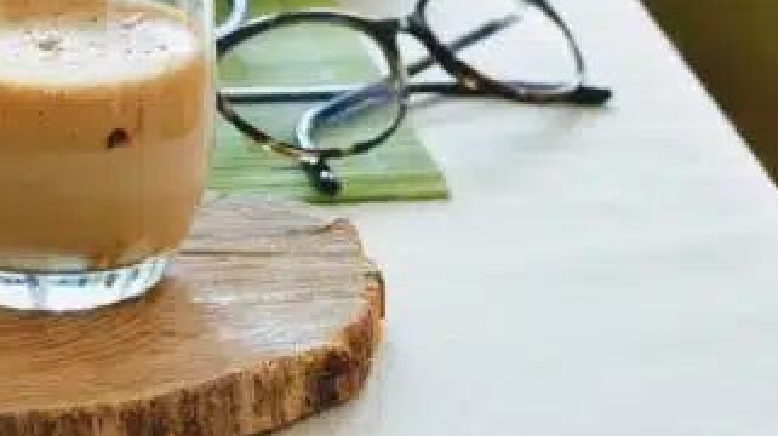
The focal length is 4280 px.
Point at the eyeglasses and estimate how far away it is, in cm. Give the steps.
Pixel: (393, 64)
Endpoints: (219, 98), (573, 35)
Apparent size = sqrt((573 - 219)^2 + (98 - 35)^2) = 360 px
Actual size: about 8.7 cm
Depth = focal length * actual size / apparent size = 4280 * 8.7 / 360 = 103.4 cm
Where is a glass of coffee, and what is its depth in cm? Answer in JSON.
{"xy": [56, 78], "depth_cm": 86.5}
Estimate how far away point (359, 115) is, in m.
1.003
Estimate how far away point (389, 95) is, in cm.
100.7
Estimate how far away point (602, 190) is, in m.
0.974
